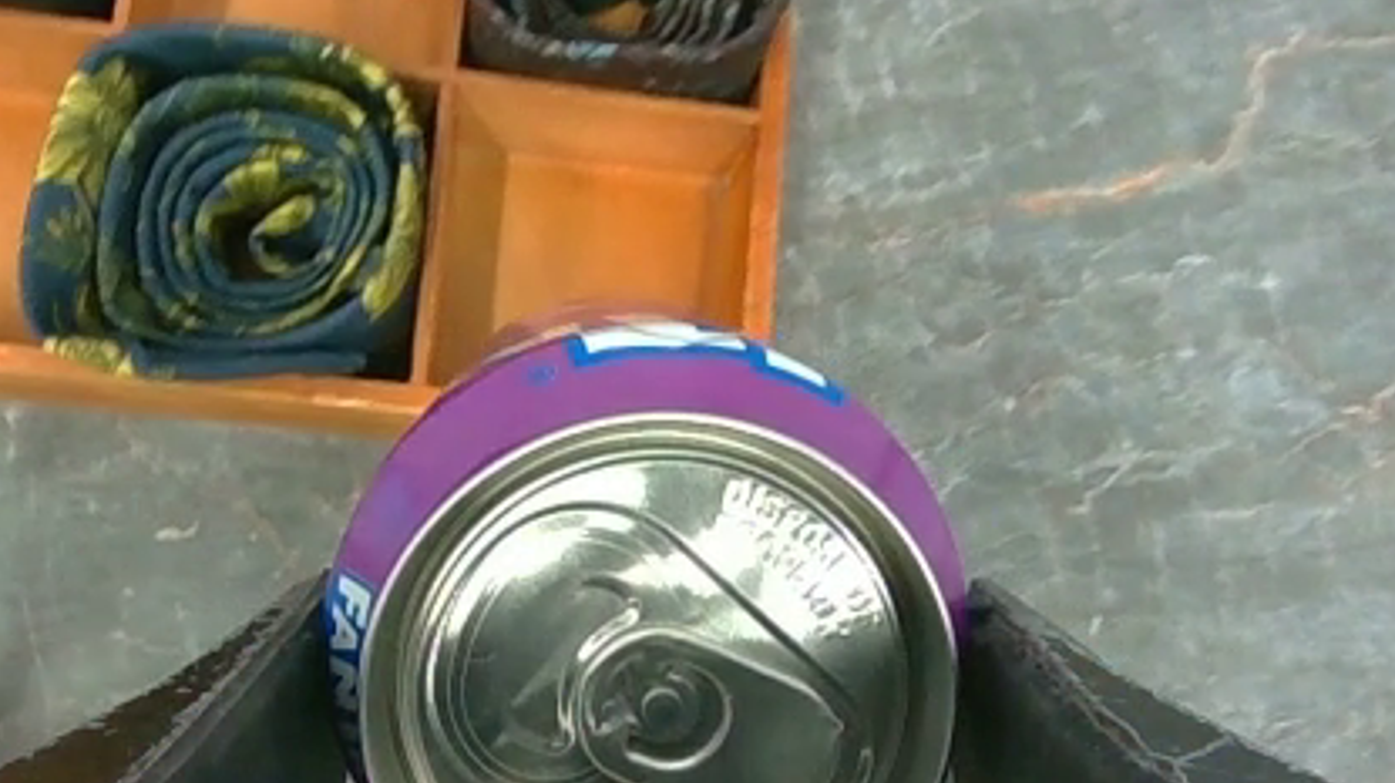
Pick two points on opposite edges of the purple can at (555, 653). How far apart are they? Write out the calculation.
Actual size ≈ 6.0 cm
Edges: (327, 653), (956, 653)
Size in pixels = 956 − 327 = 629 px
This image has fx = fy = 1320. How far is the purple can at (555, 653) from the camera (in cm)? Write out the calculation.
Depth = focal length × actual size ÷ size in pixels = 1320 × 6.0 ÷ 629 = 12.6 cm
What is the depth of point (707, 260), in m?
0.387
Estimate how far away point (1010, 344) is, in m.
0.403
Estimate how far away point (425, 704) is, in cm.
12.2
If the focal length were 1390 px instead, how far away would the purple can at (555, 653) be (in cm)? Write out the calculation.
Depth = focal length × actual size ÷ size in pixels = 1390 × 6.0 ÷ 629 = 13.3 cm
